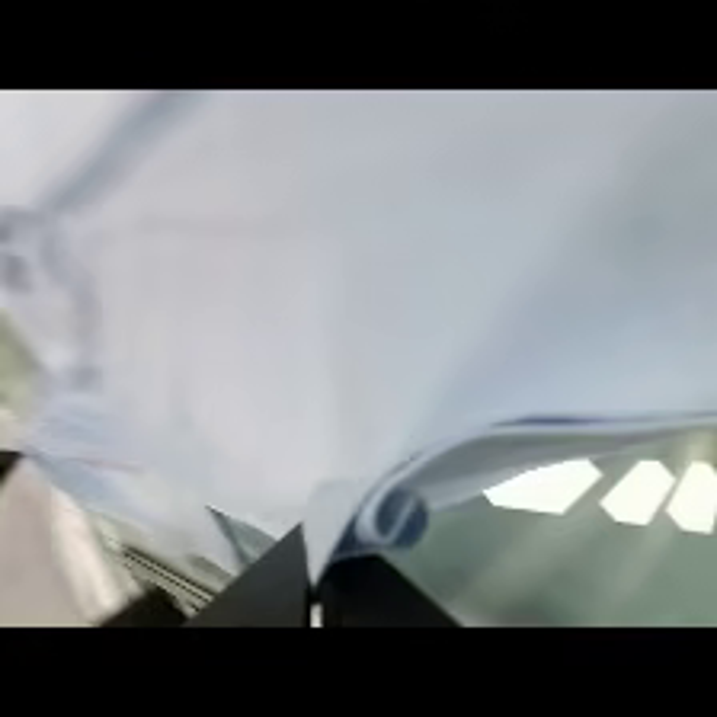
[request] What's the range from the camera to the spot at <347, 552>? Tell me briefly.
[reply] The camera is 0.168 m from the spot at <347, 552>.
